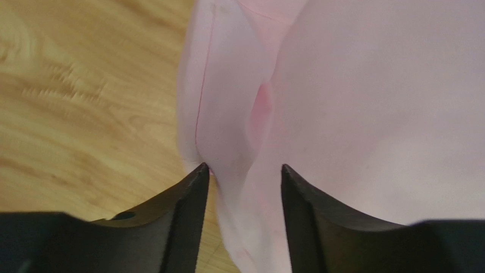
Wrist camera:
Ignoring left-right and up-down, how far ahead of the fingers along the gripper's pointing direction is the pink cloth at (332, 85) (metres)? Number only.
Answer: 0.093
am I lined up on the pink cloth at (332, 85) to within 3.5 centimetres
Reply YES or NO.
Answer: NO.
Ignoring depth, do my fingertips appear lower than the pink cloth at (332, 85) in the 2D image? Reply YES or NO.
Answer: YES.
